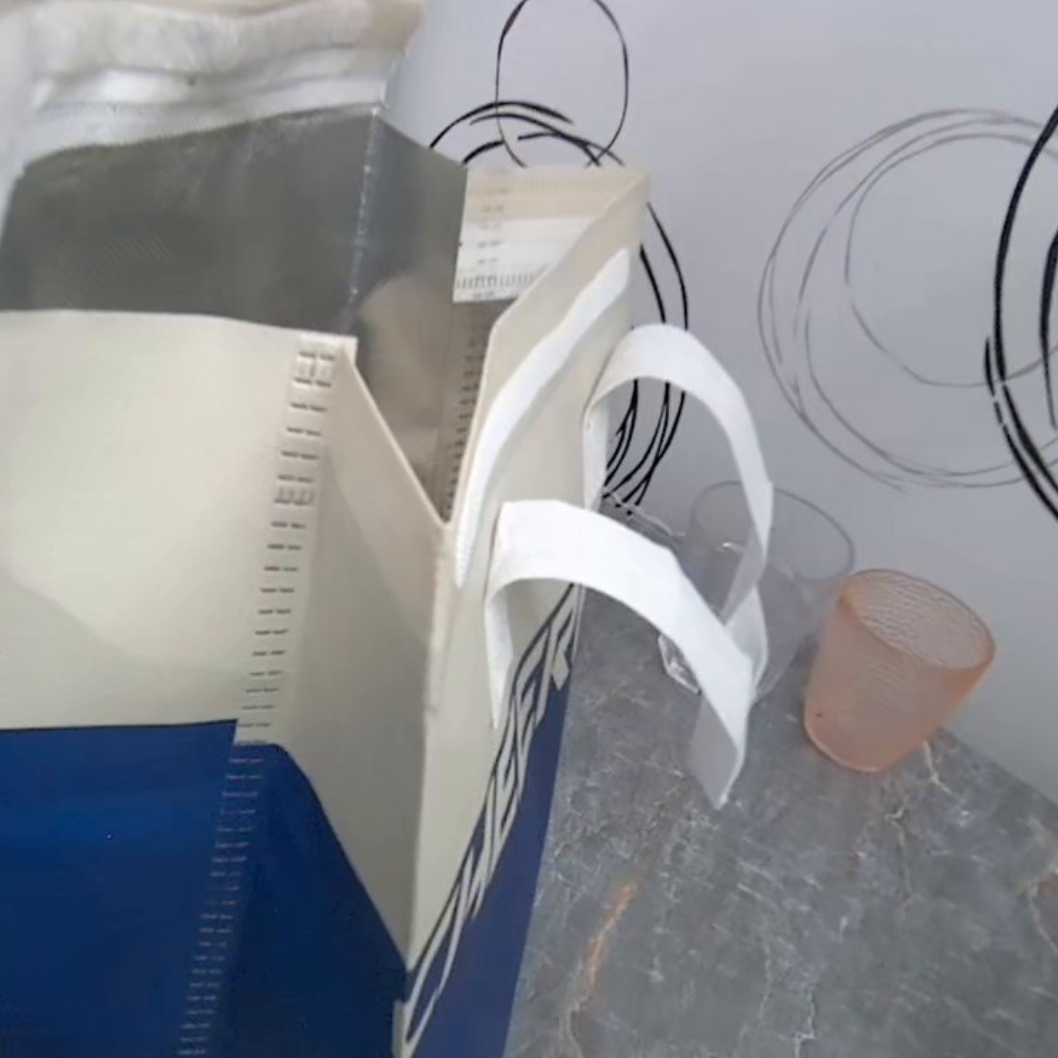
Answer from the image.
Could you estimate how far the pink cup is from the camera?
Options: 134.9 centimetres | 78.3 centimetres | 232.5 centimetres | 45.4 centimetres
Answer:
45.4 centimetres
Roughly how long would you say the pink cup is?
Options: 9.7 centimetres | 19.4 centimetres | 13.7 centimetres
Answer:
9.7 centimetres
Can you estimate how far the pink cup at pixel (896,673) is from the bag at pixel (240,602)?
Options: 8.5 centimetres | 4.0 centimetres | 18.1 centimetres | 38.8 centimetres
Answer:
38.8 centimetres
